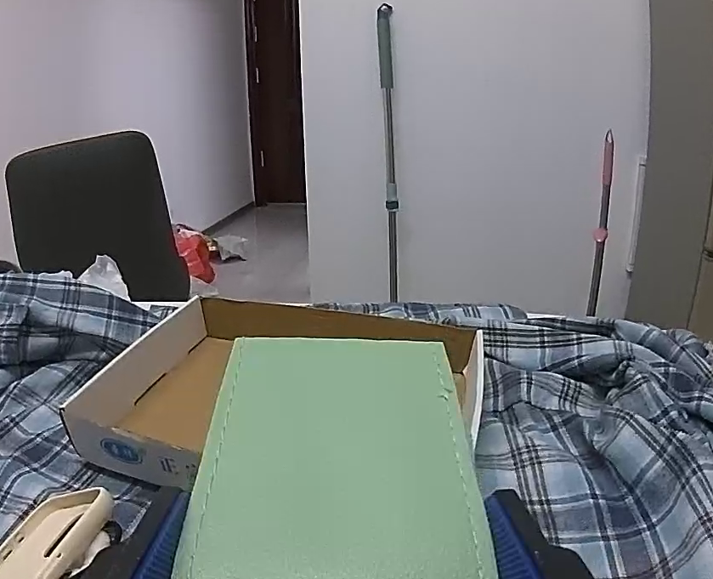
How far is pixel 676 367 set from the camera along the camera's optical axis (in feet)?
1.091

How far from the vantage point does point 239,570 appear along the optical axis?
94mm

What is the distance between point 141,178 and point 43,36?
1.440m

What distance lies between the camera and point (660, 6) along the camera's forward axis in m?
1.009

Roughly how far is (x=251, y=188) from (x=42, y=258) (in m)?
3.398

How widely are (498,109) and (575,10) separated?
0.368 metres

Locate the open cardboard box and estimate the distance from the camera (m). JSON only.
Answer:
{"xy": [165, 380], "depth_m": 0.387}

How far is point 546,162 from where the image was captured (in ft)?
4.361

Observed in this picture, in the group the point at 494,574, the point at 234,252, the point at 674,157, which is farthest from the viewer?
the point at 234,252

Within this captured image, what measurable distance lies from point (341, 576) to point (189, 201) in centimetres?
344.3

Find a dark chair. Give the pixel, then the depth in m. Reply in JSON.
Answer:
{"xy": [88, 210], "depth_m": 1.031}

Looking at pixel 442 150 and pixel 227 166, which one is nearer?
pixel 442 150

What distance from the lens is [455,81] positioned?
1307 mm

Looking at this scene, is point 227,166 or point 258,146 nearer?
point 227,166

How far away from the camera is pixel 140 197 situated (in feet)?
3.581

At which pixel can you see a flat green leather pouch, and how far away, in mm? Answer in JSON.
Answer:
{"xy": [339, 473], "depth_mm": 121}

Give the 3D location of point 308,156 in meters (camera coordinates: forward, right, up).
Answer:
(1.459, -0.132, 0.383)

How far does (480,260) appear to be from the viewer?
145.9cm

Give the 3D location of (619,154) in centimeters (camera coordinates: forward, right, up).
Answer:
(127.6, 71.6, 38.9)

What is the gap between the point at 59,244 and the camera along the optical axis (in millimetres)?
1021
